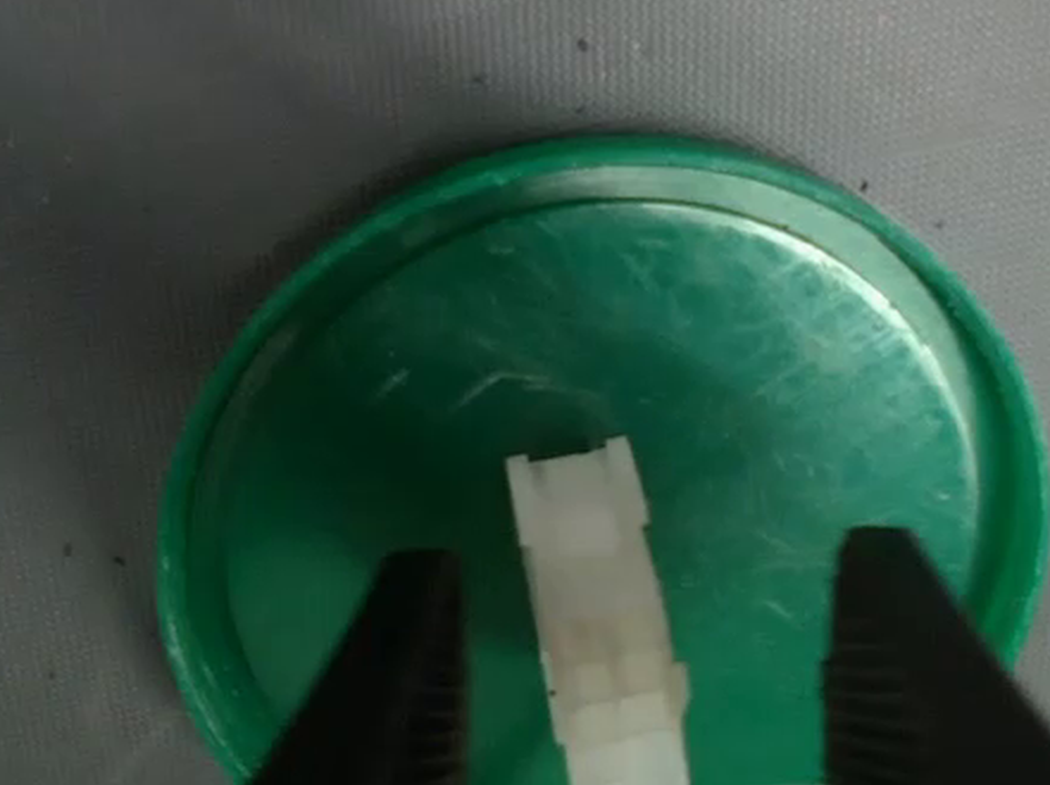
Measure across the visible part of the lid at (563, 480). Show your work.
Physical size ≈ 8.8 cm
Opposite edges: (161, 539), (1037, 411)
Apparent size = √((1037 − 161)² + (539 − 411)²) = 885 px
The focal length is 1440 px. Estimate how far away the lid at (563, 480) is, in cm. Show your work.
Depth = focal length × physical size ÷ apparent size = 1440 × 8.8 ÷ 885 = 14.3 cm
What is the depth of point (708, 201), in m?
0.138
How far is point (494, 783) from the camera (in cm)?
12.5
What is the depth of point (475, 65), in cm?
13.5
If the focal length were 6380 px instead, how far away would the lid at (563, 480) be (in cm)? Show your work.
Depth = focal length × physical size ÷ apparent size = 6380 × 8.8 ÷ 885 = 63.4 cm
